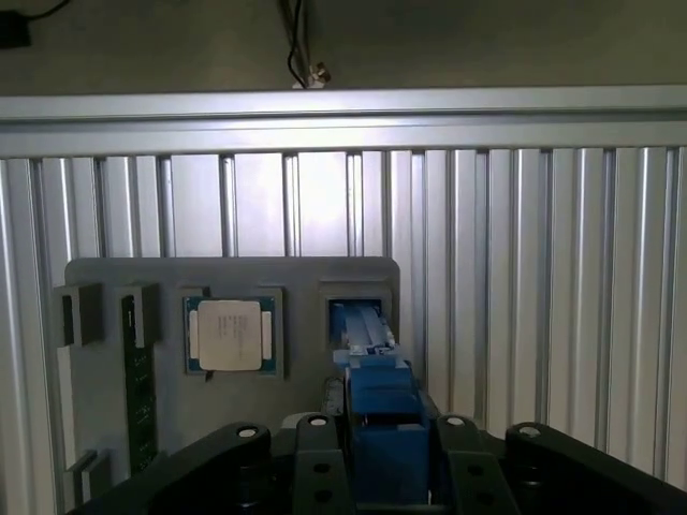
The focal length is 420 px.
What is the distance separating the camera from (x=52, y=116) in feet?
0.847

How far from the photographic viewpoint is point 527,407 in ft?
0.894

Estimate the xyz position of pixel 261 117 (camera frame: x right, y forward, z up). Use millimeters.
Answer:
(-50, 260, 90)

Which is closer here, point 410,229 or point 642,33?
point 410,229

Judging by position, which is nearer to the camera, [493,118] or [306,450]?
[306,450]

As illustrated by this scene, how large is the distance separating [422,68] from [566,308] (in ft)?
2.993

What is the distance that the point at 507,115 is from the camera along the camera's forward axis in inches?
10.30

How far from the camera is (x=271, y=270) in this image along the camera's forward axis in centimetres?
26.0

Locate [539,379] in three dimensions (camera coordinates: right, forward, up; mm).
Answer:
(127, 271, -76)

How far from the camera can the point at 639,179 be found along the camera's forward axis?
265 mm

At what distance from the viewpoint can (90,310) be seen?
253 mm

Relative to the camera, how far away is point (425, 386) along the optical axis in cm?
27.0

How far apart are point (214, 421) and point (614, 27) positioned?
4.119 feet

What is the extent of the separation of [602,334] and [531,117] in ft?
0.478

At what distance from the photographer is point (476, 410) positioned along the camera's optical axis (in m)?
0.272

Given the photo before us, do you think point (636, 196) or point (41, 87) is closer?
point (636, 196)

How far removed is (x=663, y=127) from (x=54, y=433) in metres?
0.436

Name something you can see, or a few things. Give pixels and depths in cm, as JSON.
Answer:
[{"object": "memory stick", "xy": [134, 376], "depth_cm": 25.3}, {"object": "disk", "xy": [370, 376], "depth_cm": 11.8}]
